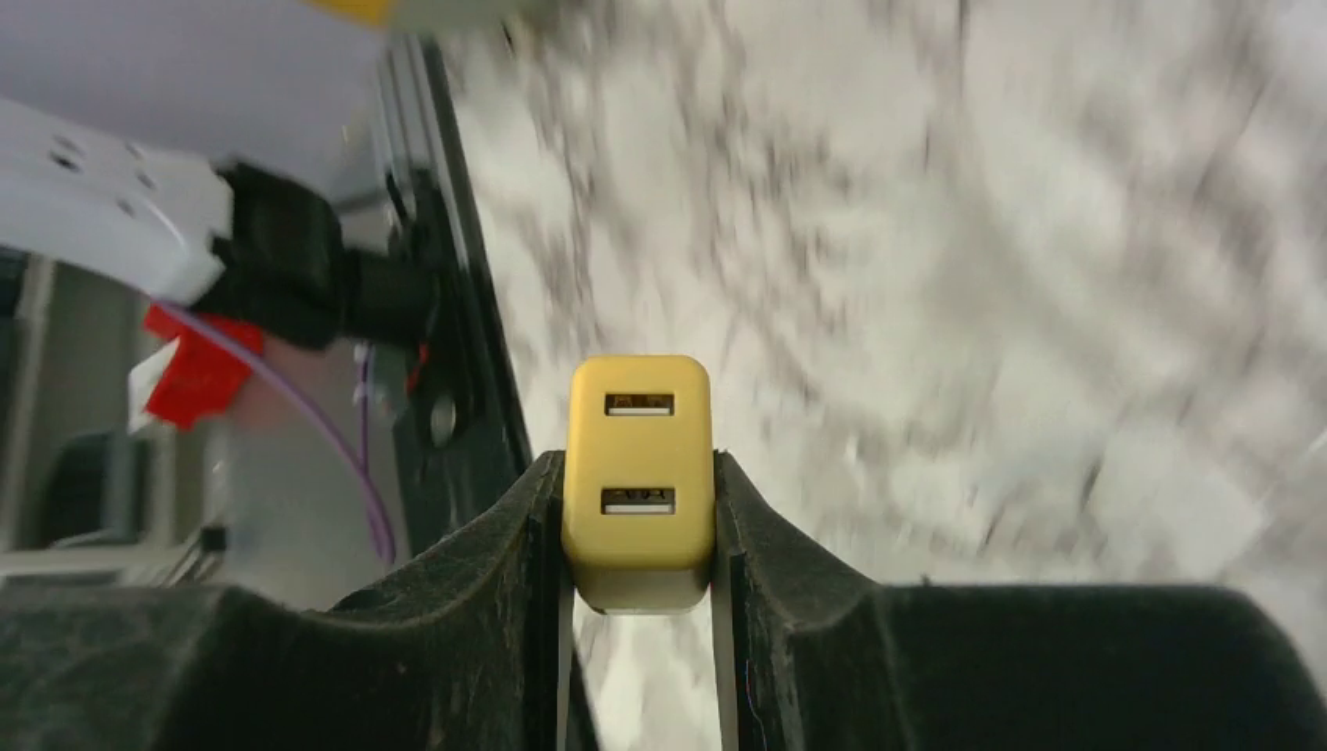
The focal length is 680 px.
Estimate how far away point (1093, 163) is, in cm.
20.8
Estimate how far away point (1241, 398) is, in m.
0.18
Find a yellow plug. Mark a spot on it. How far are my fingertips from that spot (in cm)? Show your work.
Where the fingertips would meet: at (643, 466), depth ≈ 14.9 cm
Yellow plug: at (637, 485), depth ≈ 11.4 cm
Forward = object depth − fingertip depth = 11.4 − 14.9 = -3.5 cm
Right of the fingertips ≈ 0.0 cm
Down from the fingertips ≈ -0.1 cm
Straight-line distance = √(forward² + right² + down²) = √((-3.5)² + 0.0² + (-0.1)²) = 3.5 cm
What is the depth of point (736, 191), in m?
0.31
